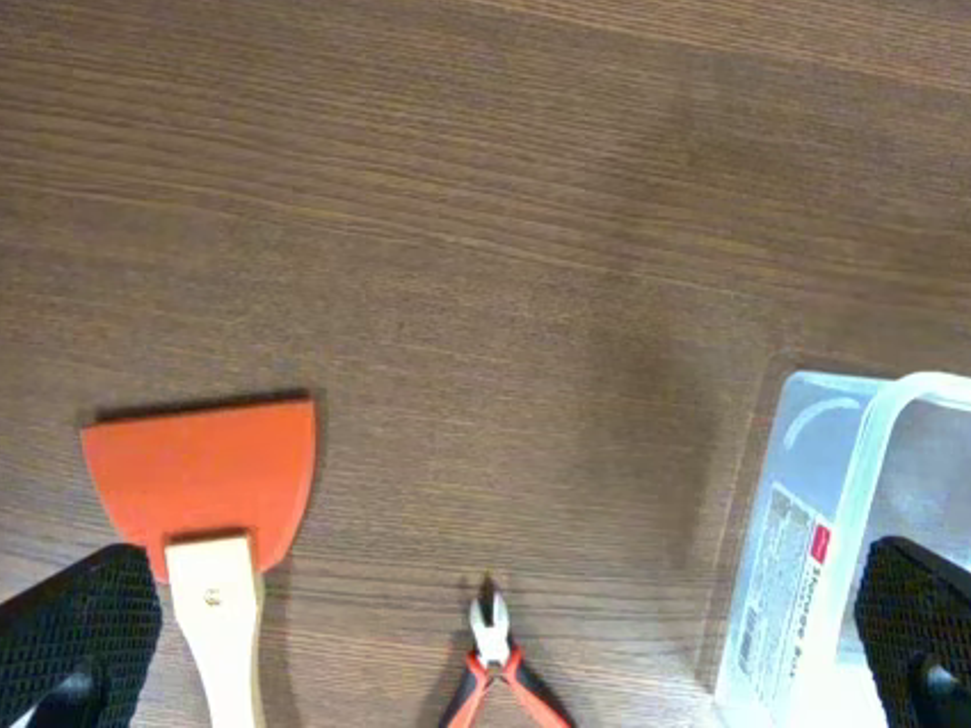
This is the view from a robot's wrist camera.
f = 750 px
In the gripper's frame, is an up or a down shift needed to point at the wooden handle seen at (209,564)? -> It's down in the gripper's frame.
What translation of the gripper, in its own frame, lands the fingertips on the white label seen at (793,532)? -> Move the gripper 10.6 cm right, 12.4 cm down and 14.5 cm forward.
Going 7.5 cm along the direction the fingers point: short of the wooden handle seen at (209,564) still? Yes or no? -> Yes.
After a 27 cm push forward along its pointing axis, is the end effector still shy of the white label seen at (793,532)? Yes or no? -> No.
